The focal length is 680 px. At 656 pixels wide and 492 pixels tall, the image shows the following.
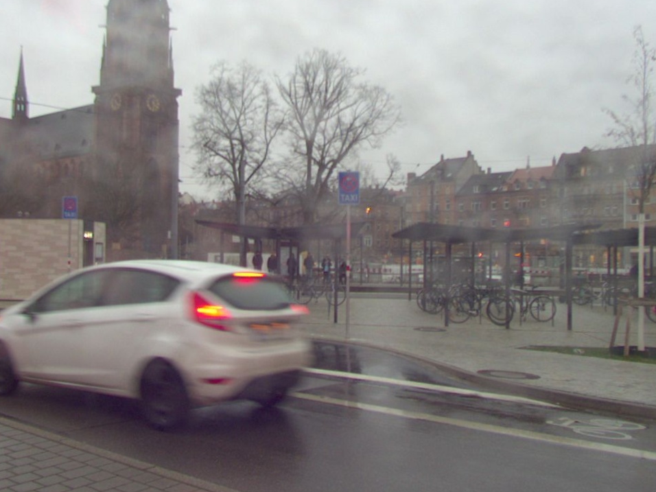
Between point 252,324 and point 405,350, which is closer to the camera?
point 252,324

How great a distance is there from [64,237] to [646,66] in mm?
17686

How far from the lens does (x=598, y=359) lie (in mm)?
11684

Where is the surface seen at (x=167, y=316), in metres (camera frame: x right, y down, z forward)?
(-1.38, 0.58, 5.73)

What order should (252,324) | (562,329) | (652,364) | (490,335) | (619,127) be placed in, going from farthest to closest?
(562,329)
(490,335)
(619,127)
(652,364)
(252,324)

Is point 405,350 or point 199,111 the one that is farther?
point 199,111

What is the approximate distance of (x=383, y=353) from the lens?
11.5 meters

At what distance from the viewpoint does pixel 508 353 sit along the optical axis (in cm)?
1231

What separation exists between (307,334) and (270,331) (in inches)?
18.7

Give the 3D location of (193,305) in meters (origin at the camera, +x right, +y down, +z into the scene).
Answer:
(-1.14, 0.49, 5.67)

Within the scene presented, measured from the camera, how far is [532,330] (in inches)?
699

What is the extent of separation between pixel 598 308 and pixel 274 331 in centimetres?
2189

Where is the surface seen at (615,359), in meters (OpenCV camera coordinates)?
(4.81, 1.85, 12.15)

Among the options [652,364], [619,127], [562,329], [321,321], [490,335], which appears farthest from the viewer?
[562,329]

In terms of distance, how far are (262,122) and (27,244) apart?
46.7 meters

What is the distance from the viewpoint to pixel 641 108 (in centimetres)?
1320

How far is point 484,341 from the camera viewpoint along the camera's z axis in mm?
15256

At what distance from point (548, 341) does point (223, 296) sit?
1167 cm

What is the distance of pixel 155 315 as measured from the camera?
580cm

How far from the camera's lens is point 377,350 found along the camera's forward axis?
1218 centimetres

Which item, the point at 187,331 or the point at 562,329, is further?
the point at 562,329

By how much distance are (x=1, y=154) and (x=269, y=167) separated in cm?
3488

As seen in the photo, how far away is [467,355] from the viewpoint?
1150cm
